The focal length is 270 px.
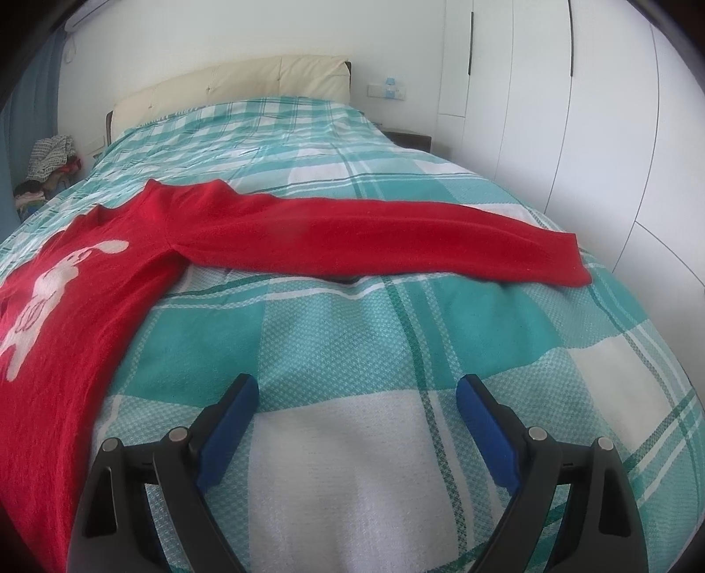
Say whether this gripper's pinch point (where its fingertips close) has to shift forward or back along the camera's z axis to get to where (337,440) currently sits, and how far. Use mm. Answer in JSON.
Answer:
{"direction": "back", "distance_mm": 38}

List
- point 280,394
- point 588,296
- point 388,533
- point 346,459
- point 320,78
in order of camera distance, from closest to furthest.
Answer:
point 388,533 → point 346,459 → point 280,394 → point 588,296 → point 320,78

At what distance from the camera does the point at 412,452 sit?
0.290 ft

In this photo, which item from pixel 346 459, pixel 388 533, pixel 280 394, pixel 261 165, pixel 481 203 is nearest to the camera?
pixel 388 533

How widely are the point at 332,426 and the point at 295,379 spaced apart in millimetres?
28

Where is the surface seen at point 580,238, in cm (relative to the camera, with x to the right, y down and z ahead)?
(77.6, -22.2, 67.7)

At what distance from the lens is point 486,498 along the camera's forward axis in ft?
0.237

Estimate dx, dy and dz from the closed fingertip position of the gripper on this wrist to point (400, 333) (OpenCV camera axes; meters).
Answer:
(0.021, -0.021, 0.004)

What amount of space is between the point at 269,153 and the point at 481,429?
0.577 m

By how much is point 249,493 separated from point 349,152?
0.491 meters

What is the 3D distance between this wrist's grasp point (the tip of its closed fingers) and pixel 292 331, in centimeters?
4.1

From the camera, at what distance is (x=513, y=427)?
69 mm

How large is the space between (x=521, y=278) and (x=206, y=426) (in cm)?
19.6

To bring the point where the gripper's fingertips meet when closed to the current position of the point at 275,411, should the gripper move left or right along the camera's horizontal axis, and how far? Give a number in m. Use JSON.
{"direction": "left", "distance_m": 0.033}

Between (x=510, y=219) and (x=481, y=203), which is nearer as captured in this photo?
(x=510, y=219)

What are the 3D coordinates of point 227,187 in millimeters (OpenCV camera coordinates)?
(-148, -132, 266)

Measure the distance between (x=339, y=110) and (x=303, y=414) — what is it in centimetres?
143.5

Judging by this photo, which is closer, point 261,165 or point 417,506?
point 417,506

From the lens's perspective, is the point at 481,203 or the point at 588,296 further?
the point at 481,203

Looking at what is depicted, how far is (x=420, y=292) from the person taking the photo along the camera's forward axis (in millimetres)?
156

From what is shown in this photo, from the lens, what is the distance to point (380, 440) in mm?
92

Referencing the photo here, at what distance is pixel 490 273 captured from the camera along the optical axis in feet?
0.542

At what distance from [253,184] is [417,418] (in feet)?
1.075

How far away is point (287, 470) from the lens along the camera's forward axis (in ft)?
0.263

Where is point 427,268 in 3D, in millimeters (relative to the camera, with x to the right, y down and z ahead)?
(46, -22, 170)

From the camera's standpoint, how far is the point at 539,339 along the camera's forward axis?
0.410 feet

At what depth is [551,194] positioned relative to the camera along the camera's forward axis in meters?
0.780
